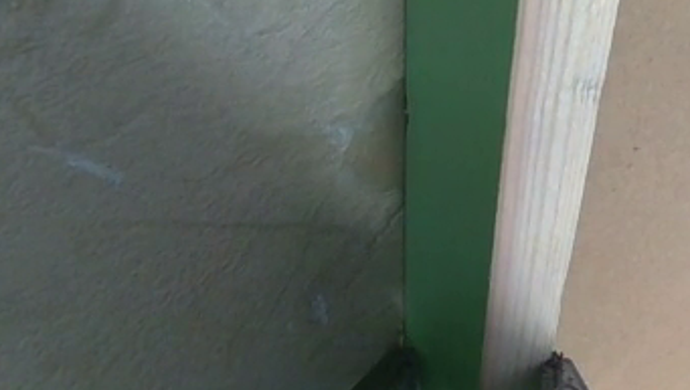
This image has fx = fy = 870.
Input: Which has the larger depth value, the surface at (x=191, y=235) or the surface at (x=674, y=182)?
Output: surface at (x=674, y=182)
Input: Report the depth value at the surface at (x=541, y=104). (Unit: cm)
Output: 10.5
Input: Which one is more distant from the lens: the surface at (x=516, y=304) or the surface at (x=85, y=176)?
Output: surface at (x=516, y=304)
